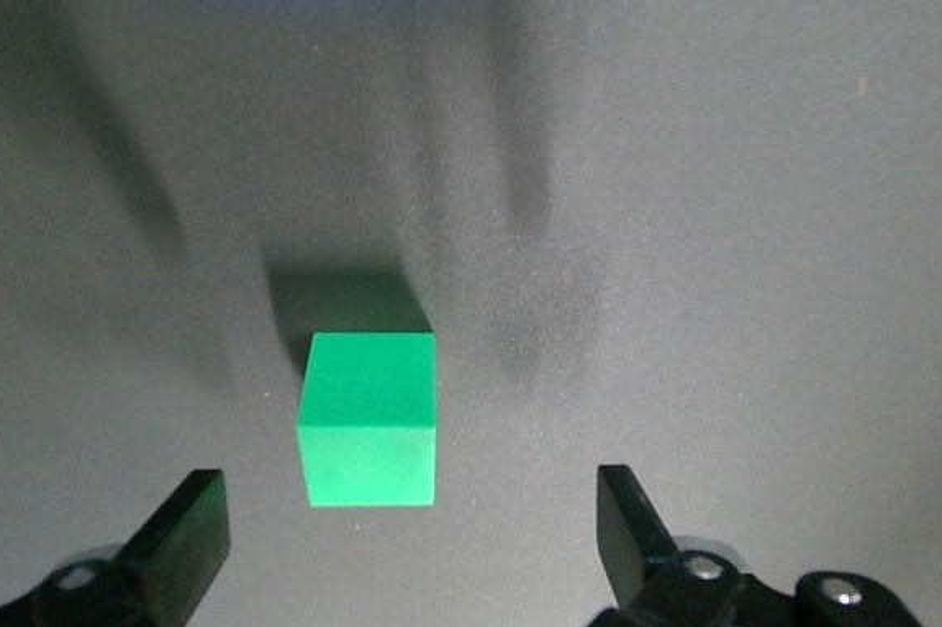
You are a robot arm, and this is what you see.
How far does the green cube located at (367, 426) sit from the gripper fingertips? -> 26 mm
